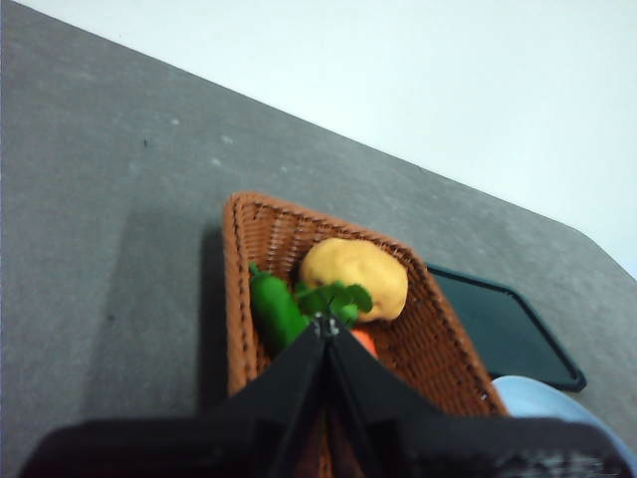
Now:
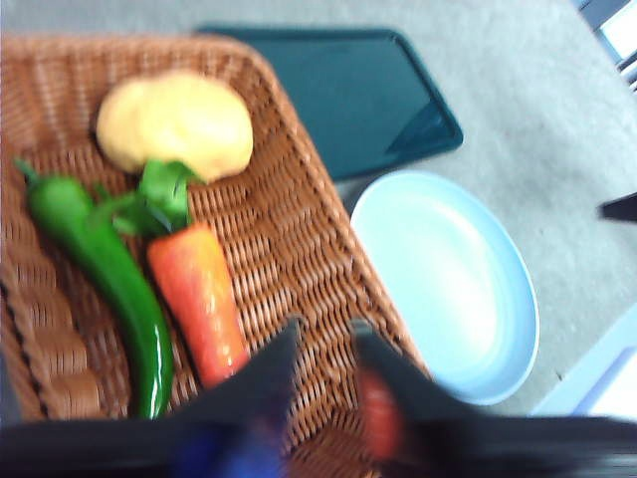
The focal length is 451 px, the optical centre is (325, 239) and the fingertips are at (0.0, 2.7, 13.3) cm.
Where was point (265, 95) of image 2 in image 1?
[417, 275]
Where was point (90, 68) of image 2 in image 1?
[308, 225]
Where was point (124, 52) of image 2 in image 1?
[332, 223]
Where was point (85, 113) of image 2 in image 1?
[293, 255]
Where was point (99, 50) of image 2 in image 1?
[318, 216]
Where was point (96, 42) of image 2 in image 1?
[317, 212]
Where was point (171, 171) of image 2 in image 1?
[350, 291]
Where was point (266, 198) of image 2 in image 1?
[407, 351]
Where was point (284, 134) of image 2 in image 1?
[430, 301]
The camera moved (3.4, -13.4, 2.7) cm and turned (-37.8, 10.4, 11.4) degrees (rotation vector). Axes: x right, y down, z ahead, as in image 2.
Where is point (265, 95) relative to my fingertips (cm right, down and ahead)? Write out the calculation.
Match in image 1: (417, 275)
Lens distortion: small
Corrected for the turn = (417, 275) rotated by (37.8, -10.4, -11.4) degrees = (313, -68)
Shift in y = -68 - 95 = -163 px
Pixels from centre = -68 - 239 = -307 px
Depth = (focal length × move down - pixels from centre × move ahead) / shift = (451 × (-13.4) - (-307) × 2.7) / (-163) = (-6043.4 - (-828.9)) / (-163) = -5214.5 / (-163) = 32.0 cm
Right of the camera = (x - centre x) × depth / focal length = (265 - 325) × 32.0 / 451 = -4.3 cm
Down from the camera = (y - centre y) × depth / focal length = (95 - 239) × 32.0 / 451 = -10.2 cm
From the fingertips = (right, down, depth) - fingertips = (-4.3, -10.2, 32.0) - (0.0, 2.7, 13.3) = (-4.3, -12.9, 18.7) cm
Between the fingers? no
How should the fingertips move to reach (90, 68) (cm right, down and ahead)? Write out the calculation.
Match in image 1: (308, 225)
Lens distortion: small
Corrected for the turn = (308, 225) rotated by (37.8, -10.4, -11.4) degrees = (163, -122)
Shift in y = -122 - 68 = -190 px
Pixels from centre = -122 - 239 = -361 px
Depth = (focal length × move down - pixels from centre × move ahead) / shift = (451 × (-13.4) - (-361) × 2.7) / (-190) = (-6043.4 - (-974.7)) / (-190) = -5068.7 / (-190) = 26.7 cm
Right of the camera = (x - centre x) × depth / focal length = (90 - 325) × 26.7 / 451 = -13.9 cm
Down from the camera = (y - centre y) × depth / focal length = (68 - 239) × 26.7 / 451 = -10.1 cm
From the fingertips = (right, down, depth) - fingertips = (-13.9, -10.1, 26.7) - (0.0, 2.7, 13.3) = (-13.9, -12.8, 13.4) cm
Between the fingers? no
